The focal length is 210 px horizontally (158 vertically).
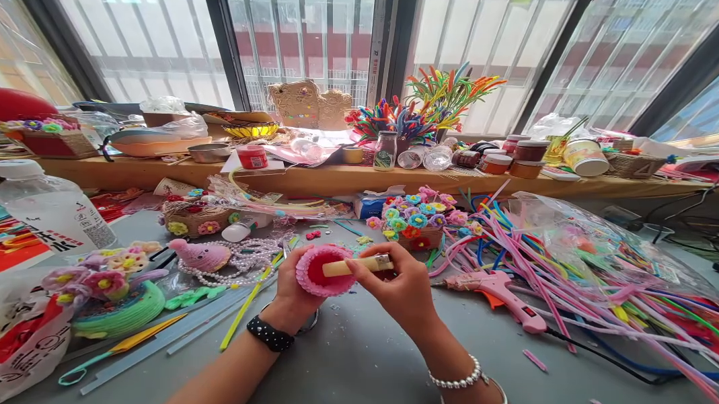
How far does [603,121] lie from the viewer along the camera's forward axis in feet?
3.610

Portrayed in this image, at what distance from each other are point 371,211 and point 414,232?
15.6 cm

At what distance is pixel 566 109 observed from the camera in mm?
1043

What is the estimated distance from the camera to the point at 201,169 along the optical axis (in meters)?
0.552

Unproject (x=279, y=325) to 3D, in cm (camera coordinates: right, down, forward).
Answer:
(-8.5, 17.4, 23.0)

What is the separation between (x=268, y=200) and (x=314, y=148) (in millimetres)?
273

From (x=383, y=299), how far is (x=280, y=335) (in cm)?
11.8

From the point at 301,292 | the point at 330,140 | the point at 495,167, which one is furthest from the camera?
the point at 330,140

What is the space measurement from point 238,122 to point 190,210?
27.44 inches

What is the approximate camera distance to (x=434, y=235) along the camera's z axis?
16.93 inches

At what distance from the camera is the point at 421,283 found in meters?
0.206

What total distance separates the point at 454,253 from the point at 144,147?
81.3cm

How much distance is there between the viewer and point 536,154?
0.522m

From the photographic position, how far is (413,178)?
1.734 ft

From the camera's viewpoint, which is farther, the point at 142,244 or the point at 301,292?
the point at 142,244

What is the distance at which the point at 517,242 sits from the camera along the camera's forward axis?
15.75 inches

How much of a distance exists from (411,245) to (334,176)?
0.284 meters

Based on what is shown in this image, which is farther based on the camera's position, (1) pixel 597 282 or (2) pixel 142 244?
(1) pixel 597 282

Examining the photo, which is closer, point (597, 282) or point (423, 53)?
point (597, 282)

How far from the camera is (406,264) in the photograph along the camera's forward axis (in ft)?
0.709

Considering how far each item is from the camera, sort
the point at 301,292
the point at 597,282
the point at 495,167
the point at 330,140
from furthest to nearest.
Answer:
the point at 330,140
the point at 495,167
the point at 597,282
the point at 301,292

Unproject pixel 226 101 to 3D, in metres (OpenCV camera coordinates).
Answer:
(-0.648, -0.648, 1.007)

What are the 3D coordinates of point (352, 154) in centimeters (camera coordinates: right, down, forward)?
(-1.9, -18.0, 59.6)
